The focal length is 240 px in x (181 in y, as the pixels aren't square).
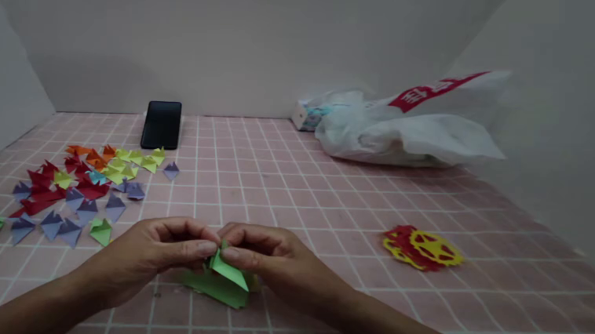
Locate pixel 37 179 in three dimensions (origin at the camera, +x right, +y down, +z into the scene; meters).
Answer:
(-0.405, 0.031, 0.275)

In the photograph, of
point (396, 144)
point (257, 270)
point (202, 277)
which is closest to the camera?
point (257, 270)

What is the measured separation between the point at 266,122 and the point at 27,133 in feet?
1.911

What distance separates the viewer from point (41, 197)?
0.261m

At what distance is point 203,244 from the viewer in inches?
8.10

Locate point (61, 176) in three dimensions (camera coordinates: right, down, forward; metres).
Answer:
(-0.384, 0.026, 0.304)

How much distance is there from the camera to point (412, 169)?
62.7 centimetres

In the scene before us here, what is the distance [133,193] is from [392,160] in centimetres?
49.0

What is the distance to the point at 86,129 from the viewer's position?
43.2 cm

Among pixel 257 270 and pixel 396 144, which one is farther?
pixel 396 144

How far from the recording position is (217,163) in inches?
18.13

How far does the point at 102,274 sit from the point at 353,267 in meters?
0.301

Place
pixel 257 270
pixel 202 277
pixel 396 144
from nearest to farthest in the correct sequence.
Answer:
pixel 257 270 → pixel 202 277 → pixel 396 144

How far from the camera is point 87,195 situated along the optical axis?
11.59 inches

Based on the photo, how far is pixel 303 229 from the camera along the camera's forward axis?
1.267 ft

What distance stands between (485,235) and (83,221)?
58.1cm

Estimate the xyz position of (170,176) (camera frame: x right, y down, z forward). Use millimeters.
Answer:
(-213, 24, 389)

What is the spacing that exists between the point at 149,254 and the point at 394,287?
0.985ft

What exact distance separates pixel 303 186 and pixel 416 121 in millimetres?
238

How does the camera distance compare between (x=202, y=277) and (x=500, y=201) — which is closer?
(x=202, y=277)

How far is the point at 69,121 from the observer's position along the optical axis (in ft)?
1.447

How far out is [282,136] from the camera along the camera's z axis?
2.015ft
